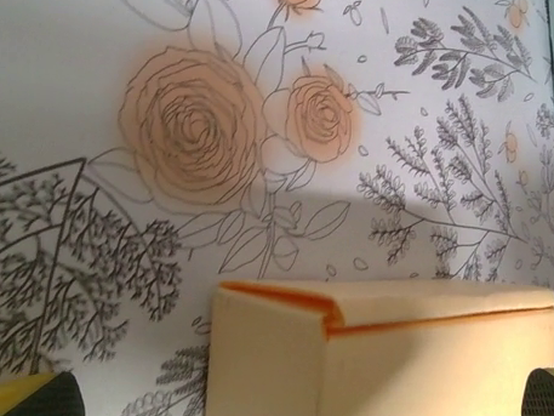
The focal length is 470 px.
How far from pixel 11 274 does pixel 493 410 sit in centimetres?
12.0

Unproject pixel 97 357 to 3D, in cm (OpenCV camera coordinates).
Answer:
(-3.9, 3.2, 10.2)

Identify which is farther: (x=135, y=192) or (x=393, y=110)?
(x=393, y=110)

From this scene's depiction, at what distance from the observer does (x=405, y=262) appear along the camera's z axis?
6.59 inches

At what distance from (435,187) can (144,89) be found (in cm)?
11.6

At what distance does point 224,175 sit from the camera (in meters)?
0.12

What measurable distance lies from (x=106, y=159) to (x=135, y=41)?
0.03 m

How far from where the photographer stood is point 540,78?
23.6 centimetres

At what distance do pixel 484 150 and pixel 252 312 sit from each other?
145 mm

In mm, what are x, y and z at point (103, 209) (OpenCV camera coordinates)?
(-38, 0, 104)

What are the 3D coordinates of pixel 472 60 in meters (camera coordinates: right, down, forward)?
(0.082, -0.062, 0.196)

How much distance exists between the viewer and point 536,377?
0.282ft

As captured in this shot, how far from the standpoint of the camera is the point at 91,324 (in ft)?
0.33

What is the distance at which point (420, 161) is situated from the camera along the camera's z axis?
17.3 cm

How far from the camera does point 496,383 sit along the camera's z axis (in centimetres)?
12.2

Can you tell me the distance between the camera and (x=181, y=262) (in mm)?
115

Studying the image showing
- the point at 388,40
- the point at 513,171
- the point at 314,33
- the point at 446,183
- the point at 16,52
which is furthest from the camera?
the point at 513,171

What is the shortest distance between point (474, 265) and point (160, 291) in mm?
139

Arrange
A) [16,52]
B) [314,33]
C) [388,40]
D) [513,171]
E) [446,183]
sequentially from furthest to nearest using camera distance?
1. [513,171]
2. [446,183]
3. [388,40]
4. [314,33]
5. [16,52]

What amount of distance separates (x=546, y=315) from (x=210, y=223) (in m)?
0.10

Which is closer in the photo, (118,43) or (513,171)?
(118,43)

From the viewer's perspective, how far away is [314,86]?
142 millimetres

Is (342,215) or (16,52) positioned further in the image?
(342,215)
